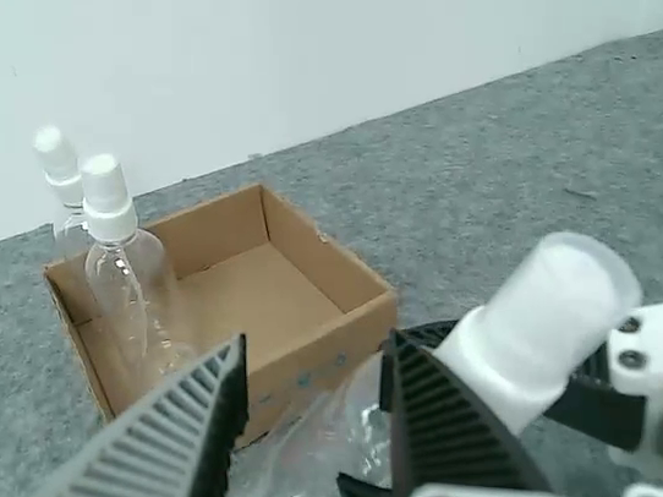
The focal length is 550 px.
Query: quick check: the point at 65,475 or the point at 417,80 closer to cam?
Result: the point at 65,475
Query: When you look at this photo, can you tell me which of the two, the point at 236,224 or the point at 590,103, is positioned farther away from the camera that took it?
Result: the point at 590,103
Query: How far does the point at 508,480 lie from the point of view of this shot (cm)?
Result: 8.4 centimetres
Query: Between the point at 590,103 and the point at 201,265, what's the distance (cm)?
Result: 47.4 centimetres
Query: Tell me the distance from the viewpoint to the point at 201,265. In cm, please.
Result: 49.0 centimetres
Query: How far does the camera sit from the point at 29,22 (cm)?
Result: 46.1 centimetres
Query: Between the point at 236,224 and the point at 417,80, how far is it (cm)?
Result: 33.3 centimetres
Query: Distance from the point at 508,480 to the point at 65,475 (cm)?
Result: 6.7 centimetres
